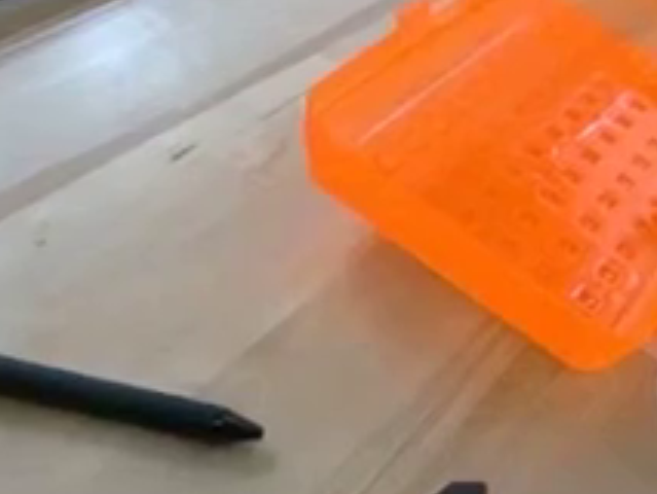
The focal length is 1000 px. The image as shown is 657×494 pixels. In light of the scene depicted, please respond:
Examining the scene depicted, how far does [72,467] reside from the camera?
10.63 inches

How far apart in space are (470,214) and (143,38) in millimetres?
151

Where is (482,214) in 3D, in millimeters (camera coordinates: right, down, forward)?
(55, -12, 355)

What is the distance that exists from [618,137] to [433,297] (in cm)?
12.8

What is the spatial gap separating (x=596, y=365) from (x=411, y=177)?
9.9 cm

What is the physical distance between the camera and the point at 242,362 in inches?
11.92

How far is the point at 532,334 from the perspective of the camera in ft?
1.003

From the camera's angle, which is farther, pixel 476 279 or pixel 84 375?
pixel 476 279

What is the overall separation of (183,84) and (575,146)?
151 mm

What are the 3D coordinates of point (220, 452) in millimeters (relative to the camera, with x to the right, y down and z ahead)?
(-28, 56, 278)

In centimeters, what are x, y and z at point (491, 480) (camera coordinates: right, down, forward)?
(4.7, 6.6, 27.9)

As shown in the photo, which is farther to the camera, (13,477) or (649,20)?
(649,20)

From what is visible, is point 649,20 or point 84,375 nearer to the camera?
point 84,375

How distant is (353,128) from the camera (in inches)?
13.40

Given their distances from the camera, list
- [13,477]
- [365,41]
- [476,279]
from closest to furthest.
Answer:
[13,477] → [476,279] → [365,41]

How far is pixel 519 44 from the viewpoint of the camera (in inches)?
16.77

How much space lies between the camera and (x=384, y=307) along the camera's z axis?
1.068ft

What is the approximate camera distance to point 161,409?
0.279 m

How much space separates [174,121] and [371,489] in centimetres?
16.8

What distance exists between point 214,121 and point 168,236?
64mm

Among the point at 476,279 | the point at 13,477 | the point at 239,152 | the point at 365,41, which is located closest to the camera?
the point at 13,477

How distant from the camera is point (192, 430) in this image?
0.278 meters

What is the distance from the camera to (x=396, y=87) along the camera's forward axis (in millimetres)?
362
